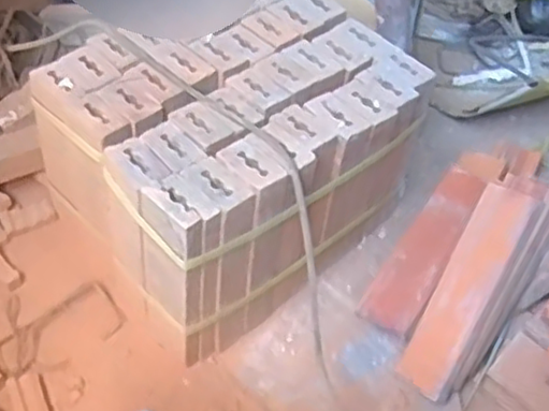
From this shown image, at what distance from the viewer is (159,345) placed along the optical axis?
0.813 metres

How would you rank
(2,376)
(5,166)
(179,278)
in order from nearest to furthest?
(179,278)
(2,376)
(5,166)

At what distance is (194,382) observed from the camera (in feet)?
2.574

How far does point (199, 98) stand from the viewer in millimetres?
740

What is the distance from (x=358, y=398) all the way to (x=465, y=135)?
46.2cm

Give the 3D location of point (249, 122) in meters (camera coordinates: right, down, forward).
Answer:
(-0.024, -0.081, 0.716)

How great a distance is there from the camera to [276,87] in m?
0.750

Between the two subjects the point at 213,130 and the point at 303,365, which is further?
the point at 303,365

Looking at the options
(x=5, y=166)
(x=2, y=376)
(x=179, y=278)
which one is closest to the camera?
(x=179, y=278)

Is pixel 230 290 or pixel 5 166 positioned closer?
pixel 230 290

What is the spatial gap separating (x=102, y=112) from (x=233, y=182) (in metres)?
0.160

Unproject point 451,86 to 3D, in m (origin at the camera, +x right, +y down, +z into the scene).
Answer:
(0.268, -0.180, 1.103)

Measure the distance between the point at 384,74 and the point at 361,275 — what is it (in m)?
0.263

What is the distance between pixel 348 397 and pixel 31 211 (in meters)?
0.445

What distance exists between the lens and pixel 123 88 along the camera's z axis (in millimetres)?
744

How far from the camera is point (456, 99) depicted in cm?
108.2

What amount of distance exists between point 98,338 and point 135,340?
0.043 meters

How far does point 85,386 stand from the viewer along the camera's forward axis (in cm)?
77.4

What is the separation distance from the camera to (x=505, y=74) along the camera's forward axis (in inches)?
43.32

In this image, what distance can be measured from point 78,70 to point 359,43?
0.999 feet

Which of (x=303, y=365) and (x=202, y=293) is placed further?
(x=303, y=365)

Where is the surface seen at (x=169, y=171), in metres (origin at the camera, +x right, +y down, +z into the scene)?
(-0.097, -0.032, 0.676)

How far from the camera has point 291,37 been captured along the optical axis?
2.664 ft
